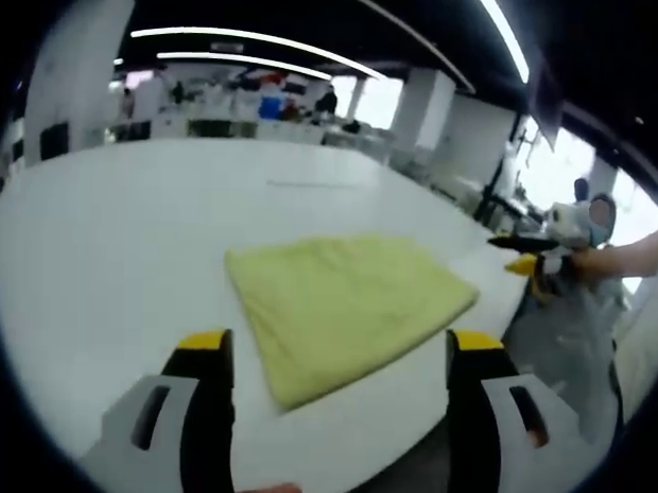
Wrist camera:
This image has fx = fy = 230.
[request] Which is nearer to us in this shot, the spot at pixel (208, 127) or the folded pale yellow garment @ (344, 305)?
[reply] the folded pale yellow garment @ (344, 305)
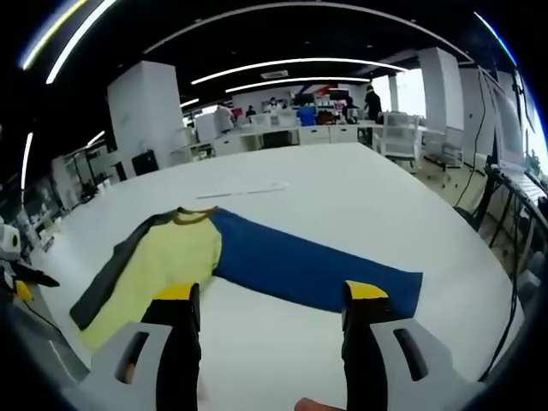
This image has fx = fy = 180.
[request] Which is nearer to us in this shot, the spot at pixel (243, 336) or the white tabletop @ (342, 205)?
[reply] the spot at pixel (243, 336)
